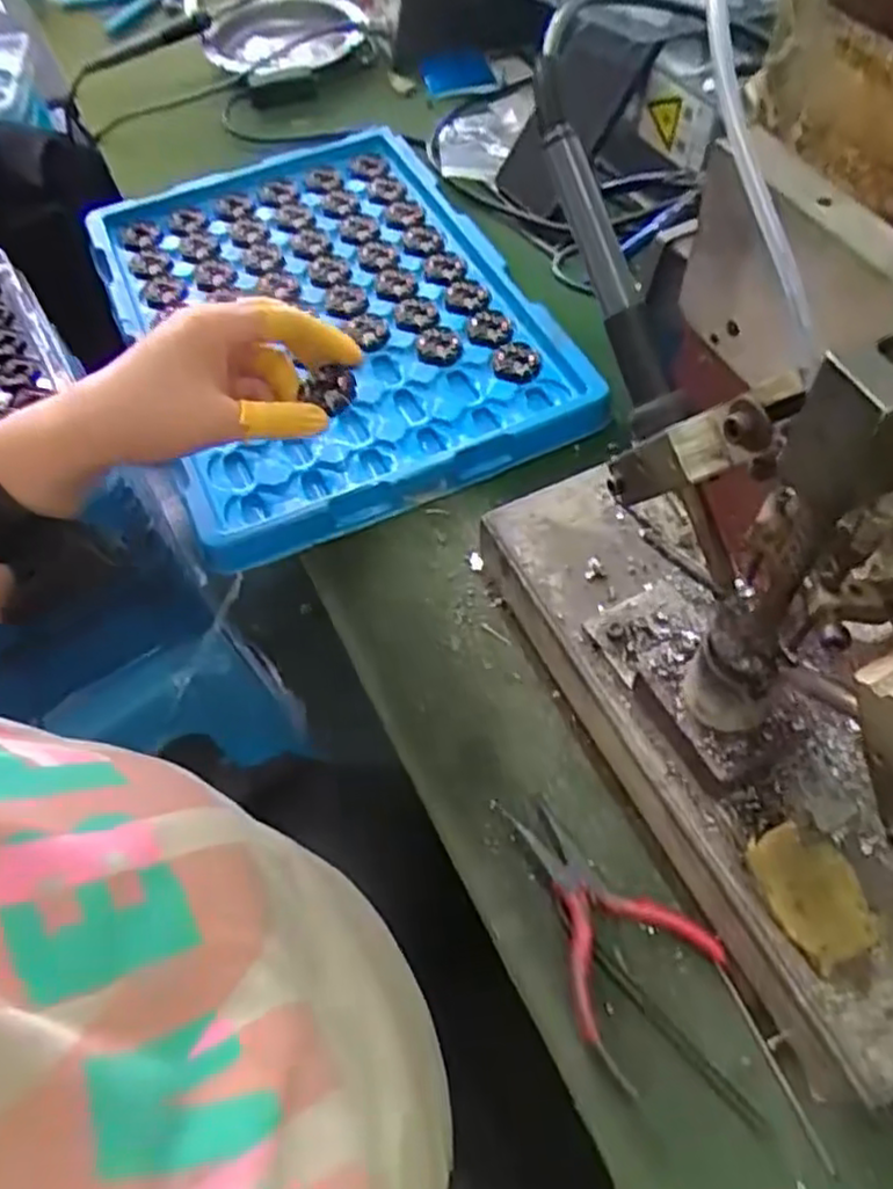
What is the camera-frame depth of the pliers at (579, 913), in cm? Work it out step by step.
Edge pixels: (500, 809), (633, 1098)
True size across the line of sight ≈ 14.2 cm
Size in the image = √((633 - 500)² + (1098 - 809)²) = 318 px
Focal length ≈ 790 px
Distance = focal length · true size / size in the image = 790 · 14.2 / 318 = 35.3 cm
